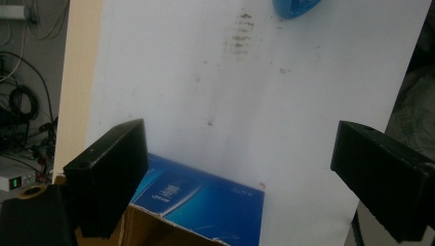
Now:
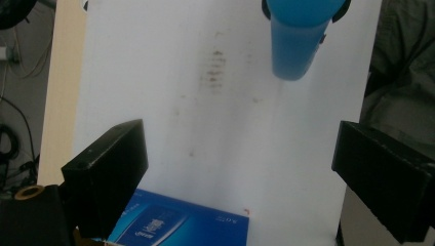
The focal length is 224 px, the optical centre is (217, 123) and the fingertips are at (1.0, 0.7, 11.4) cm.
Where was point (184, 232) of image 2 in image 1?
[199, 199]
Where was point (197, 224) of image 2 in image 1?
[212, 194]
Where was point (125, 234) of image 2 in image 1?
[142, 195]
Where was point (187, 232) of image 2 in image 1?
[202, 200]
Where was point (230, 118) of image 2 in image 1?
[253, 88]
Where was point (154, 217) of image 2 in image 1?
[170, 183]
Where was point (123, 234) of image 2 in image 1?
[140, 195]
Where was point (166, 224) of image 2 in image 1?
[182, 191]
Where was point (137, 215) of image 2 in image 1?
[154, 179]
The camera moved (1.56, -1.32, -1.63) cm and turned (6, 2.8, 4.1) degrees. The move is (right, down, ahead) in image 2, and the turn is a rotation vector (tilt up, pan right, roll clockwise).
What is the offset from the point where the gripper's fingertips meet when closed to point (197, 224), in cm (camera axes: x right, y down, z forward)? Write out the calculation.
In image 1: (212, 194)
Lens distortion: small
Without the rotation = (212, 194) rotated by (-6, -2.8, -4.1) degrees = (207, 222)
Disparity in x = 207 - 197 = 10 px
Pixels from centre = 207 - 217 = -10 px
Depth = (focal length · move right - pixels from centre · move ahead) / disparity = (224 · 1.56 - (-10) · (-1.63)) / 10 = (349.44 - 16.3) / 10 = 333.14 / 10 = 33.3 cm
Right of the camera ≈ -3.0 cm
Down from the camera ≈ 15.3 cm
Offset = (right, down, depth) - fingertips = (-3.0, 15.3, 33.3) - (1.0, 0.7, 11.4) = (-4.0, 14.6, 21.9) cm
Between the fingers? no
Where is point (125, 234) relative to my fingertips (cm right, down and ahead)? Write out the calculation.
In image 1: (142, 195)
Lens distortion: small
Without the rotation = (142, 195) rotated by (-6, -2.8, -4.1) degrees = (133, 229)
Disparity in x = 133 - 125 = 8 px, too small to triangulate
Depth by eye ≈ 26.5 cm
Right of the camera ≈ -11.0 cm
Down from the camera ≈ 13.3 cm
Offset = (right, down, depth) - fingertips = (-11.0, 13.3, 26.5) - (1.0, 0.7, 11.4) = (-12.0, 12.6, 15.1) cm
Between the fingers? no
